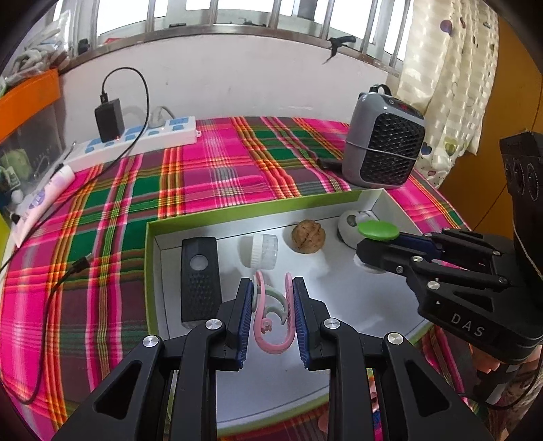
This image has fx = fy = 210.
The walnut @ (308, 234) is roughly 3 centimeters across.
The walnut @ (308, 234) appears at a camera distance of 17 centimeters.
